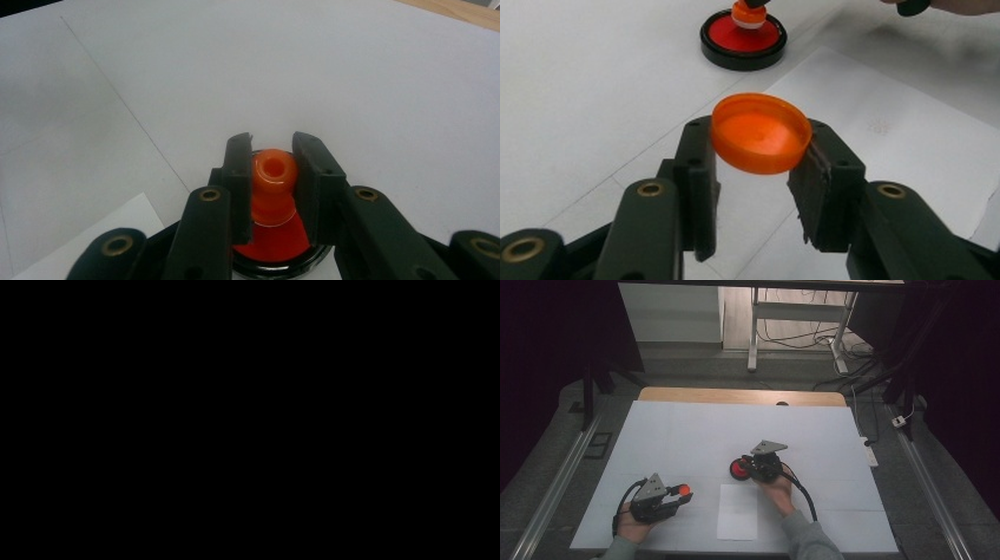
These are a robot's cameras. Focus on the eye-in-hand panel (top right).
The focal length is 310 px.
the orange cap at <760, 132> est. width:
3 cm.
